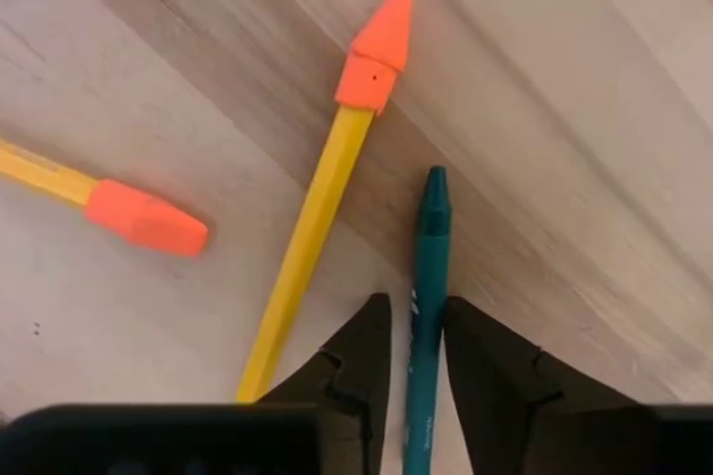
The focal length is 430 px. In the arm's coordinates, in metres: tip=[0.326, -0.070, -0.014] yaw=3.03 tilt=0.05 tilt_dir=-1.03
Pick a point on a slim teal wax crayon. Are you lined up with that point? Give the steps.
Slim teal wax crayon: at (421, 317)
Spot straight below the gripper: (421, 314)
Offset right in the image ≈ -0.001 m
Offset up in the image ≈ 0.005 m
Image right, in the arm's axes = (cos(yaw), sin(yaw)) = (cos(3.03), sin(3.03)) = (-0.994, 0.111)
Image up, in the arm's axes = (-sin(yaw), cos(yaw)) = (-0.111, -0.994)
Move = offset right × image right + offset up × image up = -0.001 × (-0.994, 0.111) + 0.005 × (-0.111, -0.994) = (0.000, -0.005) m
Target = tip + move = (0.326, -0.070) + (0.000, -0.005) = (0.326, -0.075) m
Distance to move = √(0.000² + (-0.005)²) = 0.005 m
Lined up (within 0.02 m)? 0.005 < 0.02, so yes
